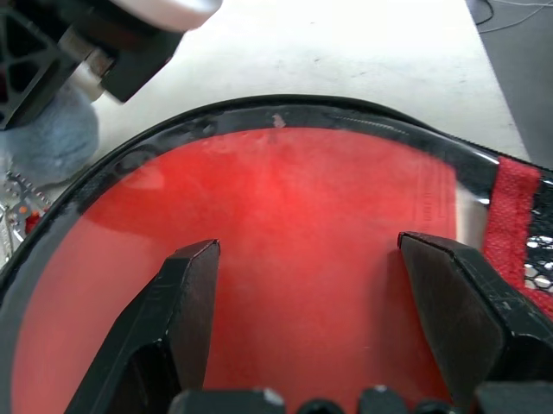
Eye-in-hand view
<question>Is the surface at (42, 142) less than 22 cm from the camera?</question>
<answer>yep</answer>
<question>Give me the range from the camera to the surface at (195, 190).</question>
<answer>13 cm</answer>
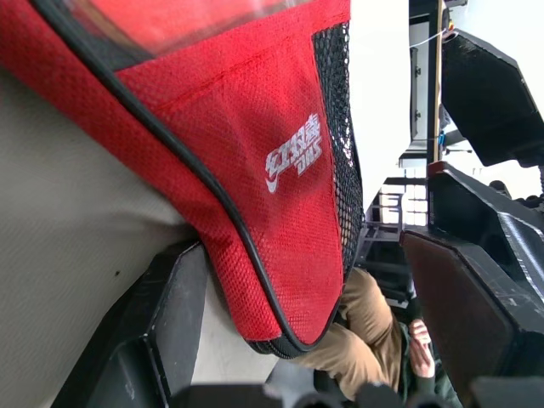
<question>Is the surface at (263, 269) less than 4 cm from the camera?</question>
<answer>nope</answer>
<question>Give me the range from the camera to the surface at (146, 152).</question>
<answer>7 cm</answer>
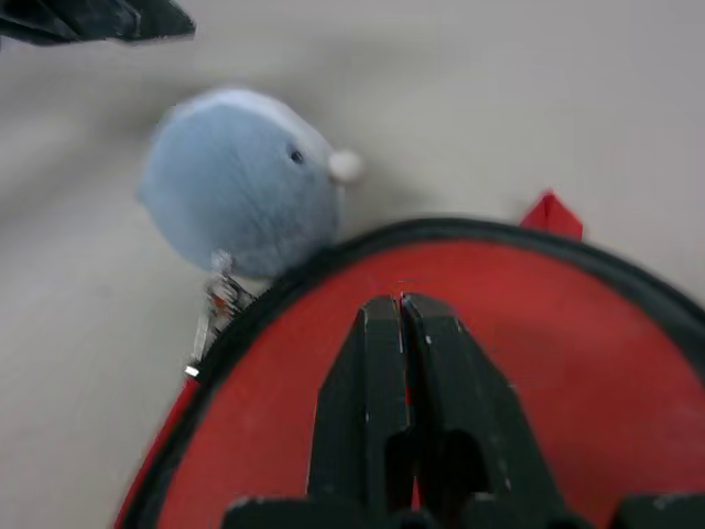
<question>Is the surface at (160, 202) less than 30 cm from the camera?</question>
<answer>yep</answer>
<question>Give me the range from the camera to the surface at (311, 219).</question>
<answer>16 cm</answer>
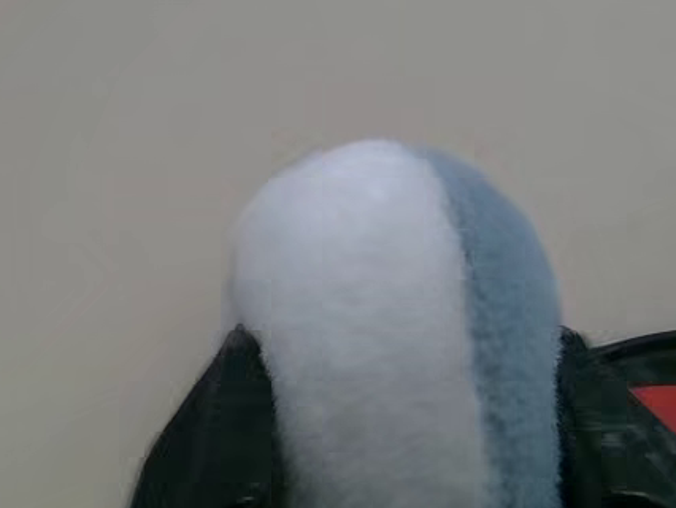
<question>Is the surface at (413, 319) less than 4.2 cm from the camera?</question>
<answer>nope</answer>
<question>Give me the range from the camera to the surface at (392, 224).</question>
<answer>7 cm</answer>
